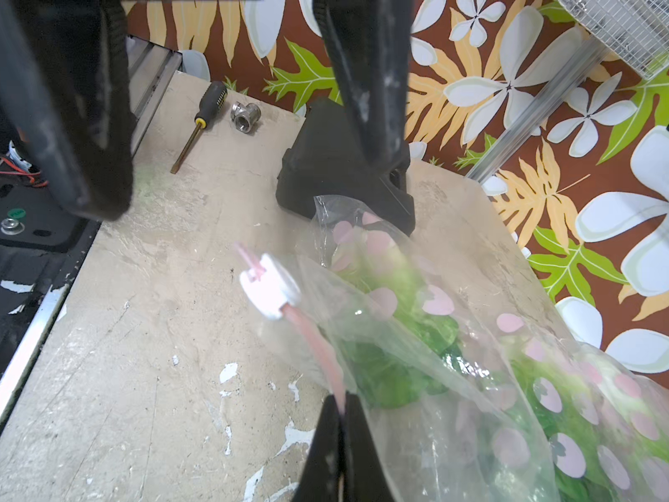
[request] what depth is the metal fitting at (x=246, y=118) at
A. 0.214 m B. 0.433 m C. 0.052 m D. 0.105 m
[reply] B
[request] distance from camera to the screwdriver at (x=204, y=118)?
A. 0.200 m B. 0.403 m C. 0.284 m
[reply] B
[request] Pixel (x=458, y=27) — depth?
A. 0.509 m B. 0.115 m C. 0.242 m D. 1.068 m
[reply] A
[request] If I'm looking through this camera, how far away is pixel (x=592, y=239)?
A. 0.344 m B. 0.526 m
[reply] B
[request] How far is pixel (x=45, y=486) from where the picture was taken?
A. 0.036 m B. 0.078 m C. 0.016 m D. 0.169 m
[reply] D
